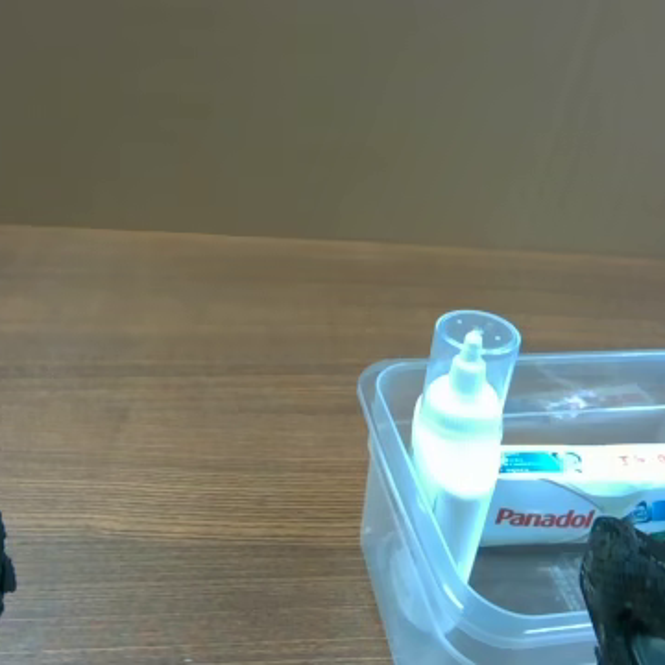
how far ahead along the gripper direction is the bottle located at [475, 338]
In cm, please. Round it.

12

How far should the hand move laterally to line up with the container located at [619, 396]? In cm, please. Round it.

right by 17

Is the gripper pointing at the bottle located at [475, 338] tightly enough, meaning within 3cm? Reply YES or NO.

NO

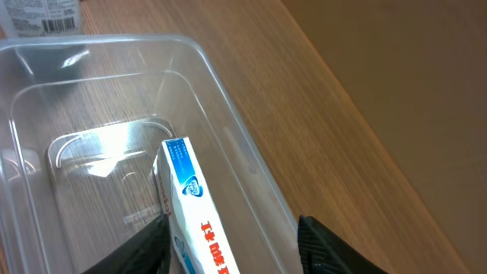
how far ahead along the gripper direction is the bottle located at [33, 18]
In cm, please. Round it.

16

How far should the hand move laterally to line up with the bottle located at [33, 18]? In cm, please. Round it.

left by 18

